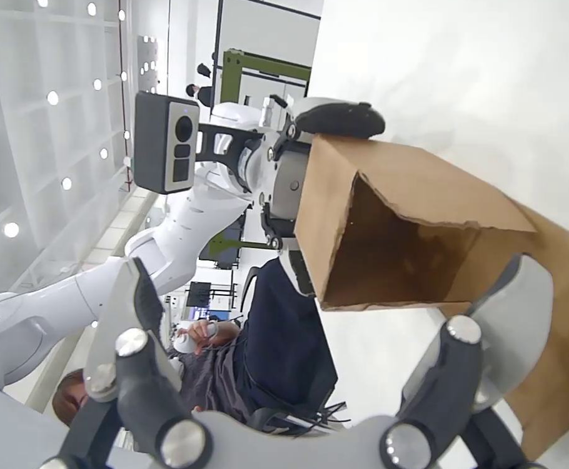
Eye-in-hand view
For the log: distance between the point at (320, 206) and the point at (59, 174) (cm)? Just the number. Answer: 692.3
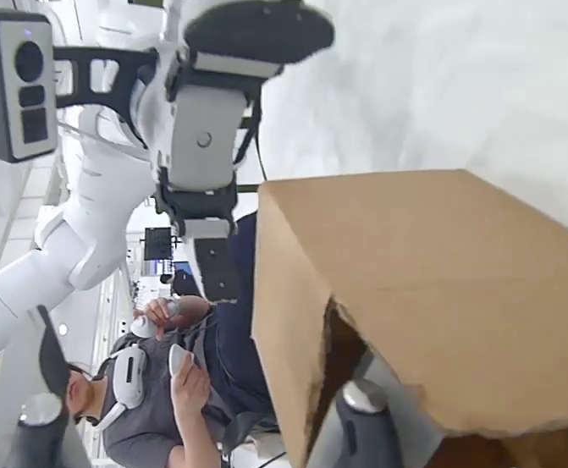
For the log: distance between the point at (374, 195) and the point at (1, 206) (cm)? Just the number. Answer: 692.9
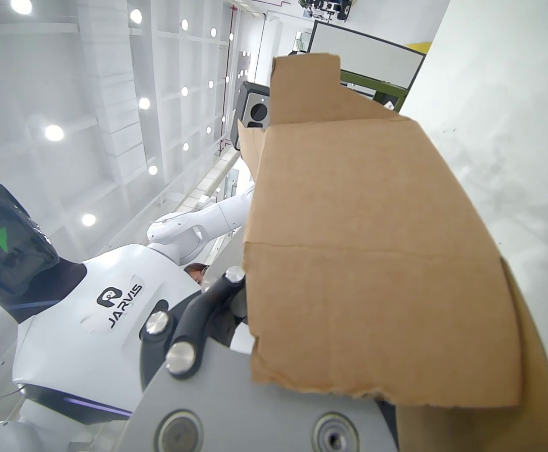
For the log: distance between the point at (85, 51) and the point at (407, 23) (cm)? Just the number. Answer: 491.9
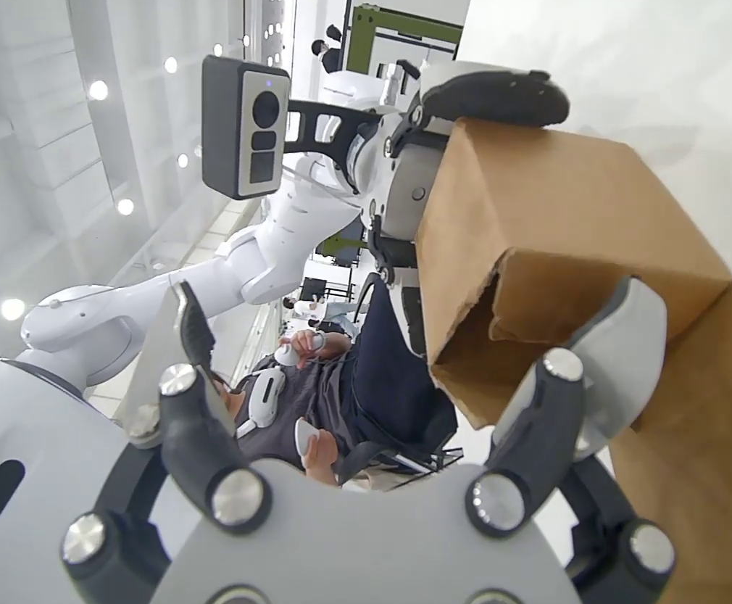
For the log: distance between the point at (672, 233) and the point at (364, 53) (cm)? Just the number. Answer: 83.5
